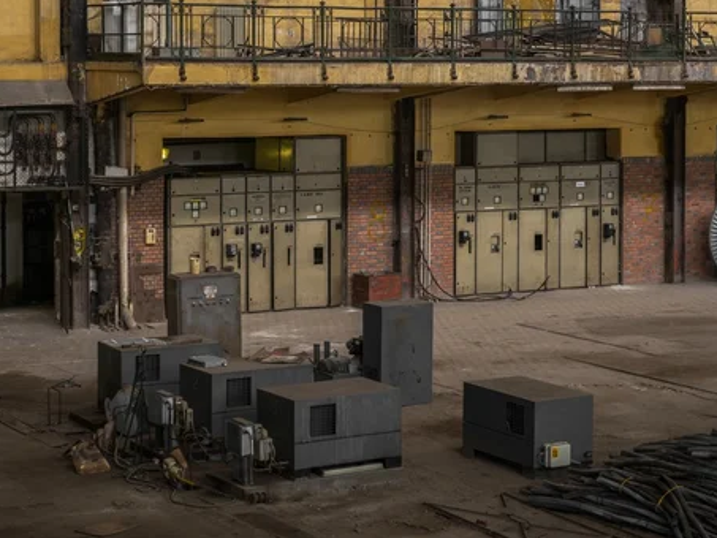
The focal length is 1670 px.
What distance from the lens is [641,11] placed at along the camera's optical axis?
30.2 meters

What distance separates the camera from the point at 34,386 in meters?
21.5

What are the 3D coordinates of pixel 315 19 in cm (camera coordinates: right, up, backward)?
(-68, 397, -2651)

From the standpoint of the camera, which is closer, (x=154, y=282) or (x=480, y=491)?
(x=480, y=491)

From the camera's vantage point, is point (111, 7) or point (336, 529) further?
point (111, 7)

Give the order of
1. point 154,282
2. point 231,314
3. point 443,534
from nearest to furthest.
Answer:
point 443,534 → point 231,314 → point 154,282

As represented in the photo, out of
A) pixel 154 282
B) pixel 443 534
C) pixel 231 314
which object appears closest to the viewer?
pixel 443 534

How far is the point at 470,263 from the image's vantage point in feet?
96.3

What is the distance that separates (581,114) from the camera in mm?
30181

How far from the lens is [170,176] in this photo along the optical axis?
87.0 feet

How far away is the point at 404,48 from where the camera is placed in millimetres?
26627

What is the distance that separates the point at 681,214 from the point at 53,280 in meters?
11.7

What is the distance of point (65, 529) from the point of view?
49.0 feet

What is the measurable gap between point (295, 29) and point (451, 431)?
33.7 feet

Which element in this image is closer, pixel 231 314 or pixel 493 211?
pixel 231 314

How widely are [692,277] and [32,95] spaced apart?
43.3ft

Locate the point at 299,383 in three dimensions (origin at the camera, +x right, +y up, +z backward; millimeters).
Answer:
(-605, -1186, -17232)

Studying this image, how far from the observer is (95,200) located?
25826 millimetres

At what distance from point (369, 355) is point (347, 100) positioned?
8.42 meters

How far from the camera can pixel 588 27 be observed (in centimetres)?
2871

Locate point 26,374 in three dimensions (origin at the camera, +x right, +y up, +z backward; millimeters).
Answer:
(-4451, -1410, -22267)

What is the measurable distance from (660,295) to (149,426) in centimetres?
1423

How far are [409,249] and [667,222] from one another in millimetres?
5520
